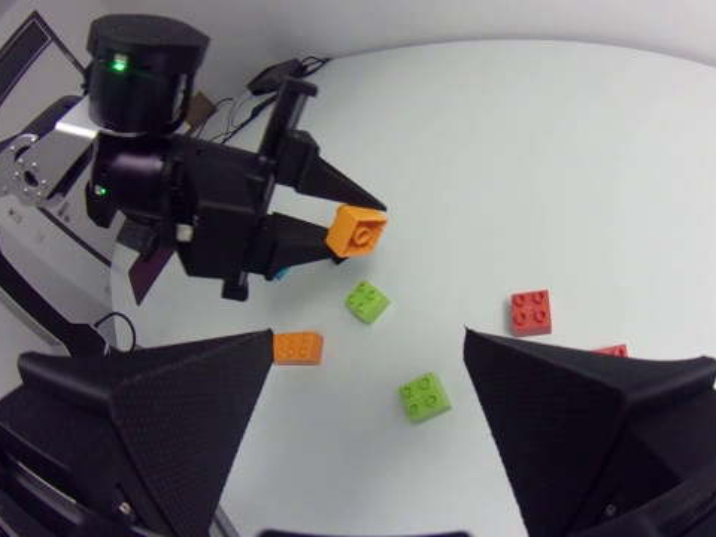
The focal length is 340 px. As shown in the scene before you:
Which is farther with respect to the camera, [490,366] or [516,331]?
[516,331]

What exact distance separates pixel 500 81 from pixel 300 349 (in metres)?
0.48

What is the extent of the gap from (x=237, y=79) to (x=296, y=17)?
761mm

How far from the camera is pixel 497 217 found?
323 millimetres

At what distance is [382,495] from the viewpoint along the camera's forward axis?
23.5cm

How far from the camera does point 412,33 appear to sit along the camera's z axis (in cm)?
66.4

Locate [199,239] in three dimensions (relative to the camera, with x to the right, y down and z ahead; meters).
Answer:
(-0.074, -0.013, 0.145)

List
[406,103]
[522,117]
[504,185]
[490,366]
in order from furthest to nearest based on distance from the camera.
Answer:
[406,103]
[522,117]
[504,185]
[490,366]

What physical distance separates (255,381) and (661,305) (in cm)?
29.0

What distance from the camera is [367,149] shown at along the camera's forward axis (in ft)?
1.67

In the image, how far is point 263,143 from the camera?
0.632 ft

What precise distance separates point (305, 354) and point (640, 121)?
47.4cm

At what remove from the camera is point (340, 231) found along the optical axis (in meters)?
0.23

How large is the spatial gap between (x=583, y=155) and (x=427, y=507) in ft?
1.24

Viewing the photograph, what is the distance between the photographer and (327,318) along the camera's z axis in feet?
1.21

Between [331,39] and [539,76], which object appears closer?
[539,76]

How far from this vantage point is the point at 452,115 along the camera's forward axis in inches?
17.72

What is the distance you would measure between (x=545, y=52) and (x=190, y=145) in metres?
0.57

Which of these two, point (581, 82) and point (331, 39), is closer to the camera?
point (581, 82)

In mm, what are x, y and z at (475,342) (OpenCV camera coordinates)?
(39, 25, 109)

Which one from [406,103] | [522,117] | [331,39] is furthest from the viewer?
[331,39]

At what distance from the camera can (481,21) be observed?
52.3 centimetres

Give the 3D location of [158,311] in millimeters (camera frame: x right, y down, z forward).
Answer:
(-404, 90, 602)
